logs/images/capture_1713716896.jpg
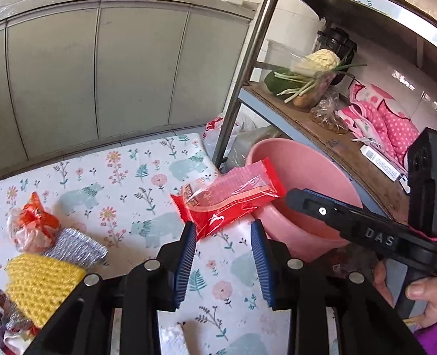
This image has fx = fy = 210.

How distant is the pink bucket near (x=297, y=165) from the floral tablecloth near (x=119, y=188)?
about 0.328 meters
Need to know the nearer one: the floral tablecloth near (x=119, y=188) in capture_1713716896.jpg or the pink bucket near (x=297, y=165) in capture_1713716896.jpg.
the floral tablecloth
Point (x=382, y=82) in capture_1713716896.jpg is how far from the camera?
about 0.515 meters
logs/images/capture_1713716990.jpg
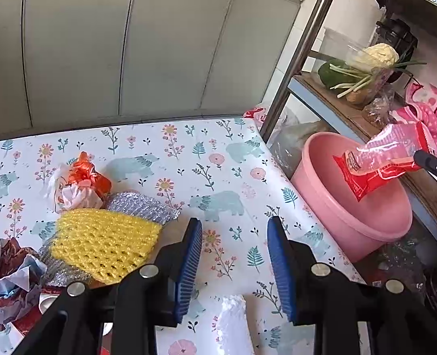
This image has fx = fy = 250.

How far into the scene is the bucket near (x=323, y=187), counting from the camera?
about 0.295 meters
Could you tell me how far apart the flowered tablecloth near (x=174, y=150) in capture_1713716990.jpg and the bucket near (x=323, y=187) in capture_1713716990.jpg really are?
about 0.200 meters
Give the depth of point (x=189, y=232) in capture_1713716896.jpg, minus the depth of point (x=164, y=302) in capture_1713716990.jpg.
0.037 meters
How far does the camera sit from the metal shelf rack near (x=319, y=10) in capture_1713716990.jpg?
about 0.490 meters
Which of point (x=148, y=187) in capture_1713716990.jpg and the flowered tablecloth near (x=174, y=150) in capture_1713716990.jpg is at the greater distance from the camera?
the flowered tablecloth near (x=174, y=150) in capture_1713716990.jpg
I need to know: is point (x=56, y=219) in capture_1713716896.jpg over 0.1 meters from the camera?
yes
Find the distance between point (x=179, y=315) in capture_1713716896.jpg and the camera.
about 0.167 meters
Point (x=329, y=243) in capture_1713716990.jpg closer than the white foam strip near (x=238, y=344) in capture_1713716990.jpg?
no
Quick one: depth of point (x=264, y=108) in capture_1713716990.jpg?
about 1.061 meters
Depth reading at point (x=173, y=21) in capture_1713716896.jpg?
about 0.695 meters
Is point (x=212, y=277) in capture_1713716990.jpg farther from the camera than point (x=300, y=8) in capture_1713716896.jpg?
no
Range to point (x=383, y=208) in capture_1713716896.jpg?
about 0.330 meters
